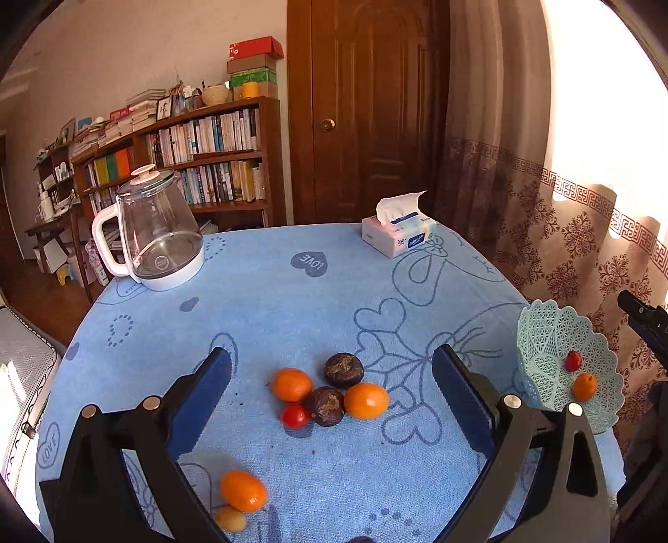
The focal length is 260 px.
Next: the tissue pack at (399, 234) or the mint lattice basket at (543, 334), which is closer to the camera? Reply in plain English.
In the comparison between the tissue pack at (399, 234) and the mint lattice basket at (543, 334), the closer to the camera is the mint lattice basket.

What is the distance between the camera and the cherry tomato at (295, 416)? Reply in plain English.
The distance from the camera to the cherry tomato at (295, 416) is 8 inches.

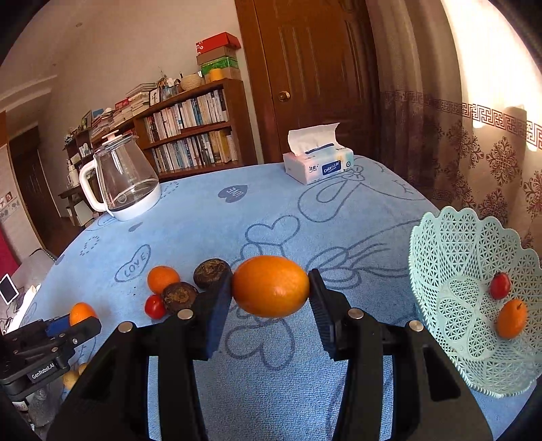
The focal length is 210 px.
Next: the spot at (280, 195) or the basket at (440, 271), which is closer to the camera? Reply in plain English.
In the comparison between the spot at (280, 195) and the basket at (440, 271), the closer to the camera is the basket at (440, 271).

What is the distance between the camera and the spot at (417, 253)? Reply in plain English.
The distance from the camera to the spot at (417, 253) is 6 inches.

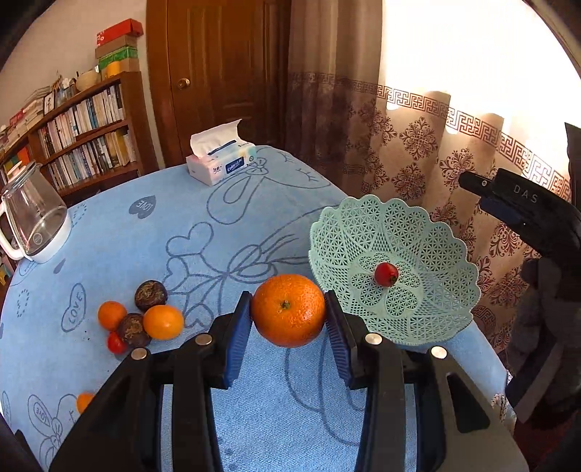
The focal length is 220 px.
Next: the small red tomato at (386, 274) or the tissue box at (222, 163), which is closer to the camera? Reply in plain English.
In the comparison between the small red tomato at (386, 274) and the tissue box at (222, 163), the closer to the camera is the small red tomato.

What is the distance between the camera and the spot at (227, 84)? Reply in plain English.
The distance from the camera to the spot at (227, 84) is 40 inches.

